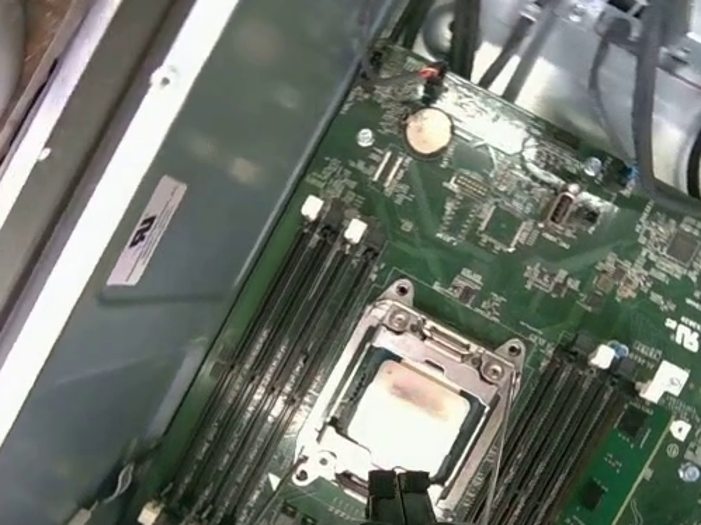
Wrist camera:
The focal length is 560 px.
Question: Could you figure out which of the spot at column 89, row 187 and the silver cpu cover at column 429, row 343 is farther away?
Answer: The silver cpu cover at column 429, row 343.

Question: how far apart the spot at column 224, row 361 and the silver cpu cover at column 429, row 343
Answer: 9.1 centimeters.

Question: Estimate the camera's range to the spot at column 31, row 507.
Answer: 16.1 centimeters.

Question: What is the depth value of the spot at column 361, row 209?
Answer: 24.9 centimeters.

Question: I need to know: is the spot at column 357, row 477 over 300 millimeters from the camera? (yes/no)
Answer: No.

